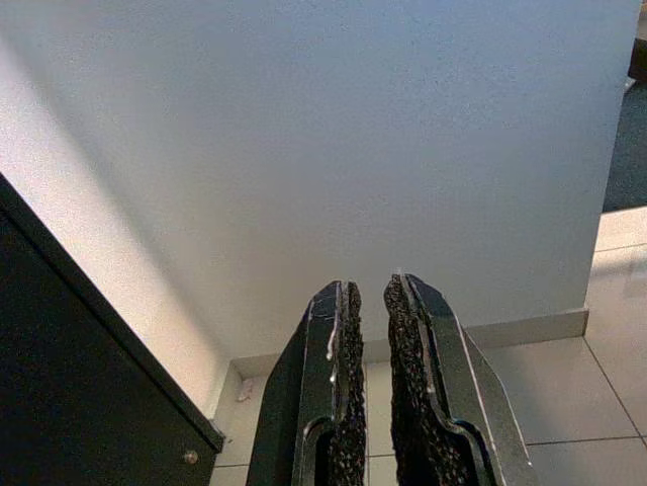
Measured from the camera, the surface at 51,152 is 70 cm away.
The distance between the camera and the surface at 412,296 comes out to 9 cm.
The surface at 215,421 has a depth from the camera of 102 cm.
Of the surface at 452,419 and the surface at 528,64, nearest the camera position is the surface at 452,419.
